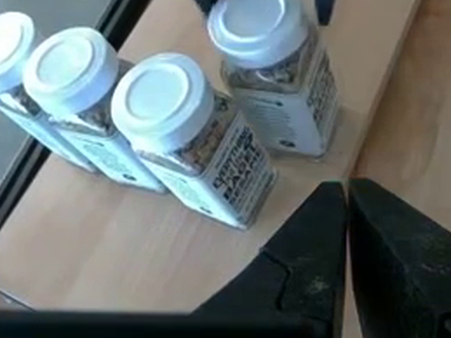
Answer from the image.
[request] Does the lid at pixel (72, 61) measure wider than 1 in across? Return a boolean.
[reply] True
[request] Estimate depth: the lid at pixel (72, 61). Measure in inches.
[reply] 11 in.
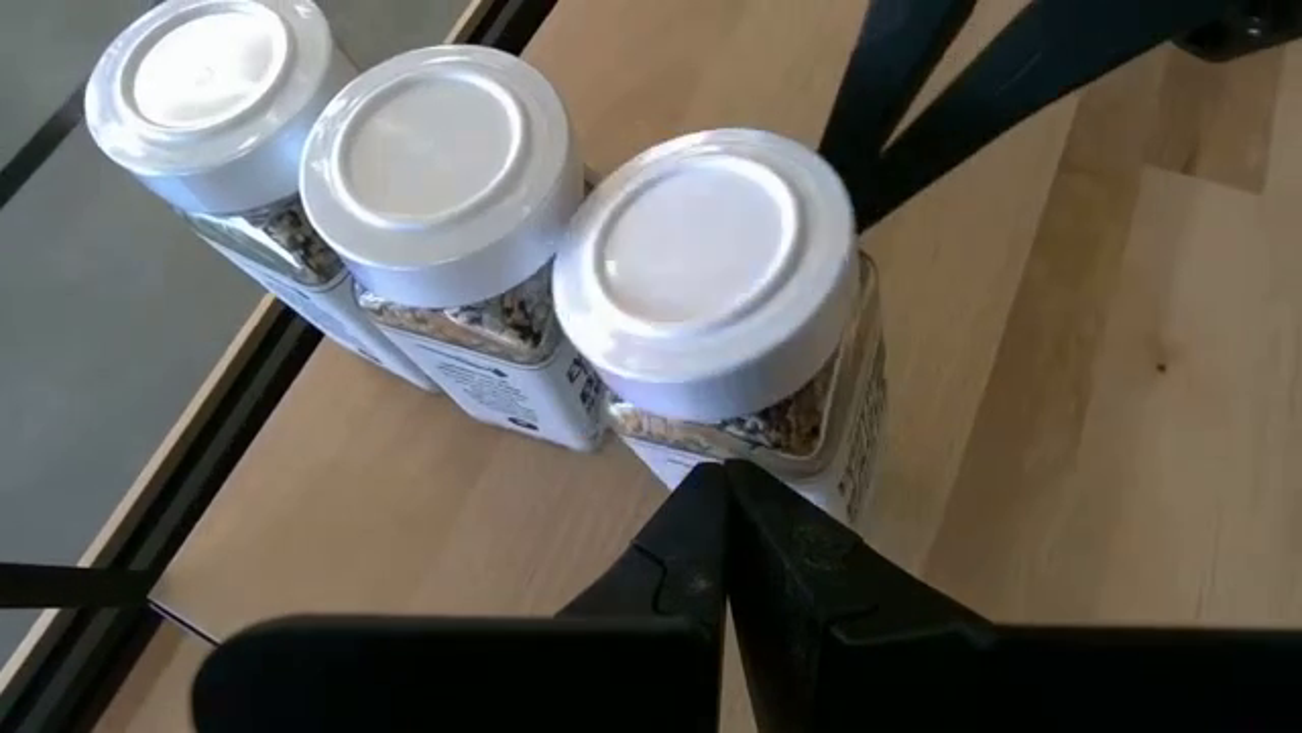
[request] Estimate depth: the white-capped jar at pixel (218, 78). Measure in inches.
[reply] 4 in.
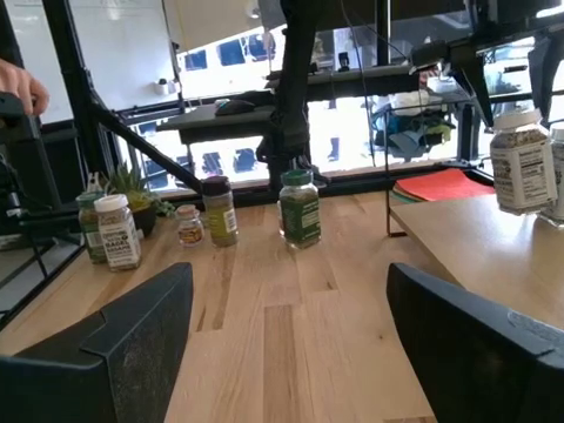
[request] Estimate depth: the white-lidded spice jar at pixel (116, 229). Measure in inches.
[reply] 22 in.
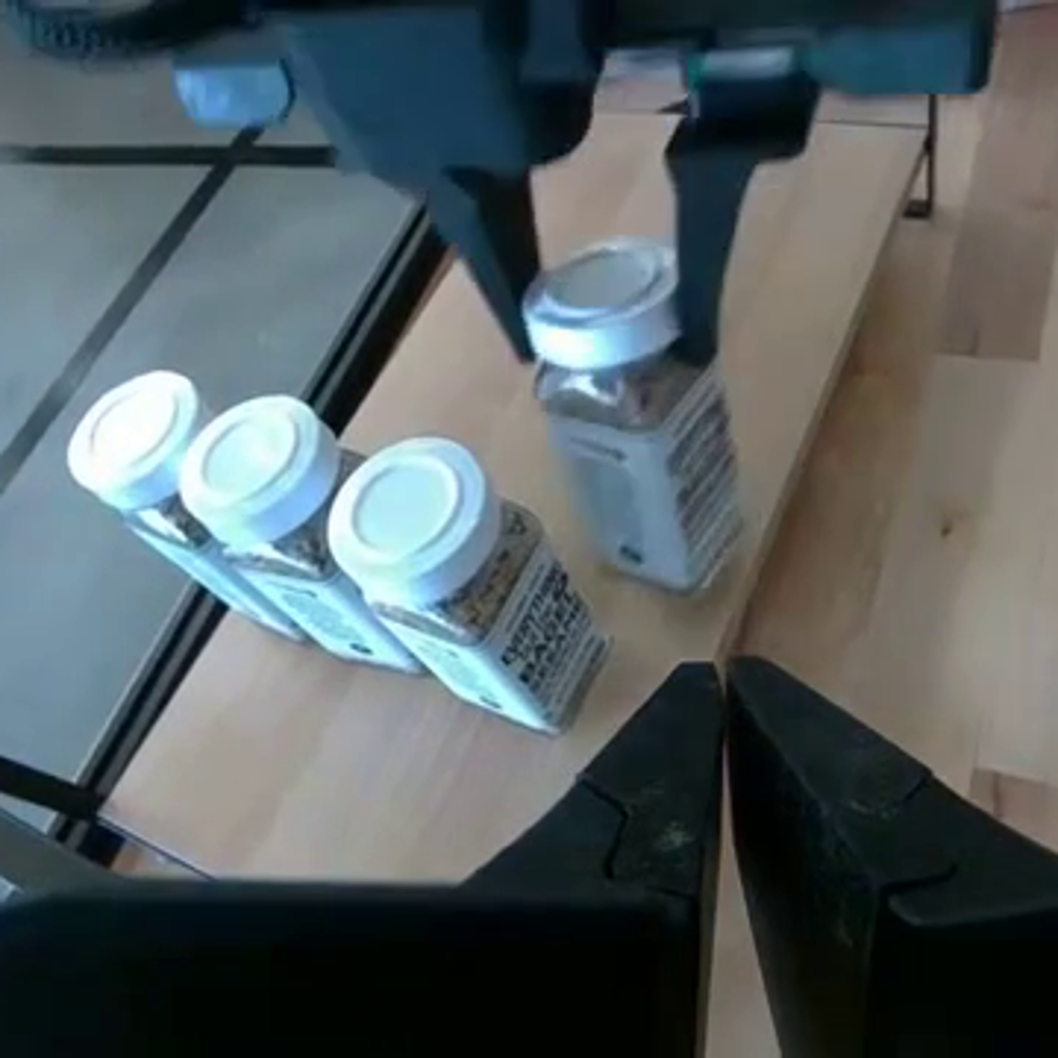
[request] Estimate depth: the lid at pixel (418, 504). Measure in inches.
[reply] 10 in.
